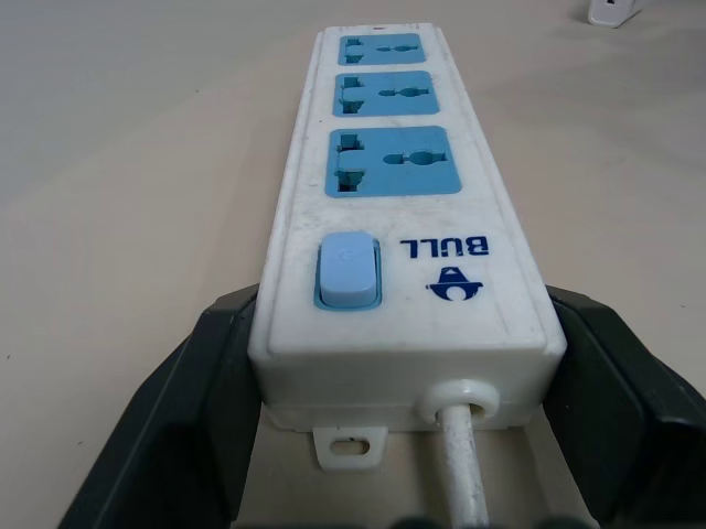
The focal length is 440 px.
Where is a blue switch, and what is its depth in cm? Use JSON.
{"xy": [348, 269], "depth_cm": 8.0}
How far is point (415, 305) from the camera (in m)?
0.078
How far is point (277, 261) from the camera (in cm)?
8.7
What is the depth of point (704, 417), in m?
0.058
